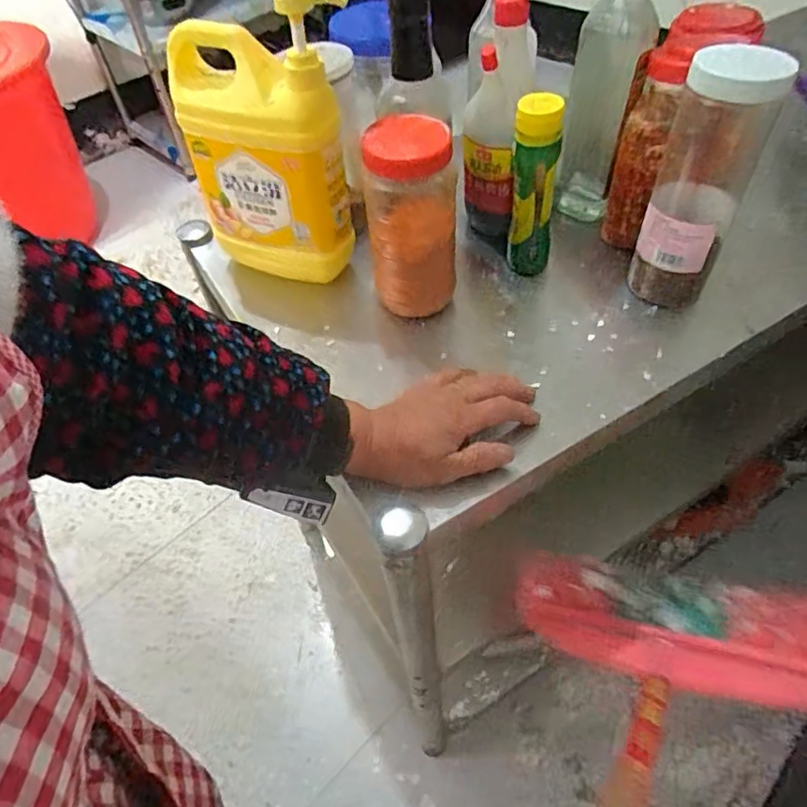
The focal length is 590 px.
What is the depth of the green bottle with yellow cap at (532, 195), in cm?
55.5
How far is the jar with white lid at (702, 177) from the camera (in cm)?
50.5
